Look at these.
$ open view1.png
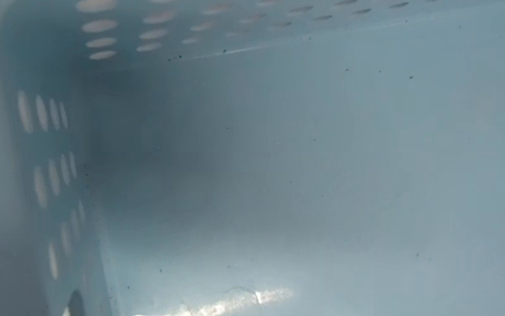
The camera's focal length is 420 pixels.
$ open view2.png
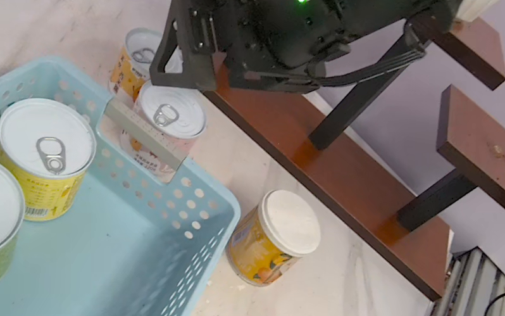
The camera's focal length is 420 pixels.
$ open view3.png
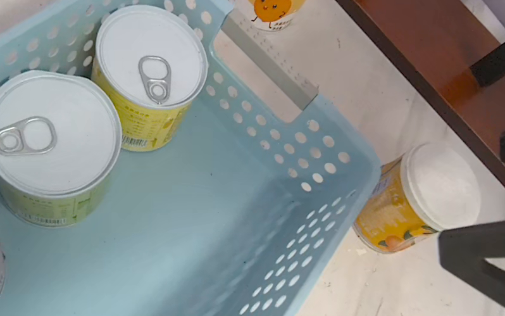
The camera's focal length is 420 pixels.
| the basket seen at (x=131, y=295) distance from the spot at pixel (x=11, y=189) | 10.2cm. |
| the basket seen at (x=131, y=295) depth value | 27.2cm. |
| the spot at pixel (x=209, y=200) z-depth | 32.5cm. |
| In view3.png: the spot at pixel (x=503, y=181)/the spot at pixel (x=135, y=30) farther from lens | The spot at pixel (x=503, y=181). |
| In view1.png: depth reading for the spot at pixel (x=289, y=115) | 17.4cm. |
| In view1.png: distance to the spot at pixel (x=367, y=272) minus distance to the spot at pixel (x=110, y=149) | 4.1cm. |
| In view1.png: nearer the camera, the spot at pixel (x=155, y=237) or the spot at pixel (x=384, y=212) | The spot at pixel (x=155, y=237). |
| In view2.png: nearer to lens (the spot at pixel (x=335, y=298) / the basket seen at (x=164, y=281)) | The basket seen at (x=164, y=281). |
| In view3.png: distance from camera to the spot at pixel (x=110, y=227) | 28.4cm. |
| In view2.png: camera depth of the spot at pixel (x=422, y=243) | 62.5cm. |
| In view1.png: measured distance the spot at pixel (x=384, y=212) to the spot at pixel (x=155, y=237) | 10.0cm. |
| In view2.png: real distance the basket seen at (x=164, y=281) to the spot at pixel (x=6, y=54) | 28.2cm. |
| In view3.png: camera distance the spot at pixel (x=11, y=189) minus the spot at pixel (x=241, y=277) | -9.4cm. |
